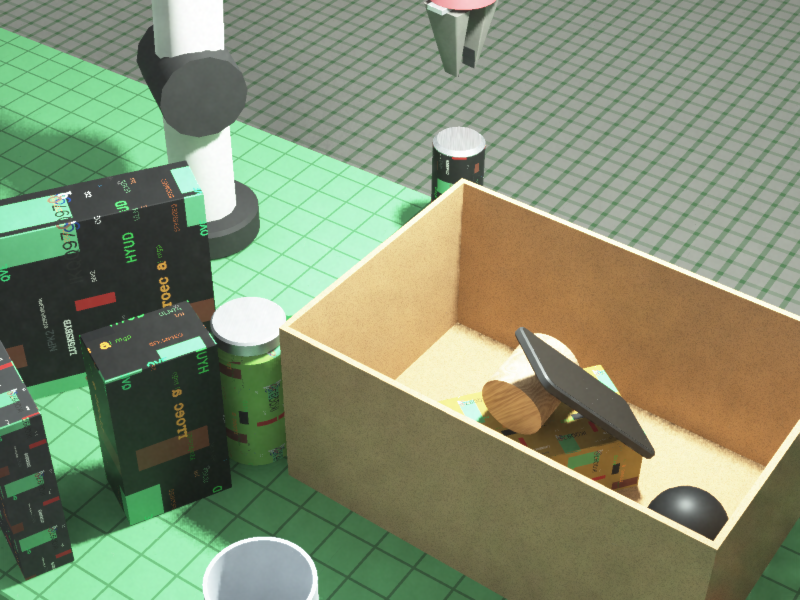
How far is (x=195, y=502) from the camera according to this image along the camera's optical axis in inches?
45.02

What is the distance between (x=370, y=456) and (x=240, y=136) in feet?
2.04

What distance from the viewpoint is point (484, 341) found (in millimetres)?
1302

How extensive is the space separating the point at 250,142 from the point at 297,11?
180.5cm

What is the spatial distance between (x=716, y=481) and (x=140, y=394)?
1.639 feet

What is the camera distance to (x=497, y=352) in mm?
1290

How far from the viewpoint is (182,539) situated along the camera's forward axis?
43.78 inches

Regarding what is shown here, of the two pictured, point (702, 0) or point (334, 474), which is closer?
point (334, 474)

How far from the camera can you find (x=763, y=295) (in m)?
2.46

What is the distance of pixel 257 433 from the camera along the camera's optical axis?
1144mm

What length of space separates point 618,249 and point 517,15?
2248mm

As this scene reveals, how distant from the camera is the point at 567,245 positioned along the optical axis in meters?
1.18

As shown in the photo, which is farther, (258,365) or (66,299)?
(66,299)

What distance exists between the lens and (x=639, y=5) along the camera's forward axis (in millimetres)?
3340

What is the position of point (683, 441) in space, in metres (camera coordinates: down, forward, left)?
(0.127, 1.200, -0.254)

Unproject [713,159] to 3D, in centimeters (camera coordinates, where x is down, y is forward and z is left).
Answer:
(-29.5, 280.9, -65.9)

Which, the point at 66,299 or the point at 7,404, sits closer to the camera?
the point at 7,404
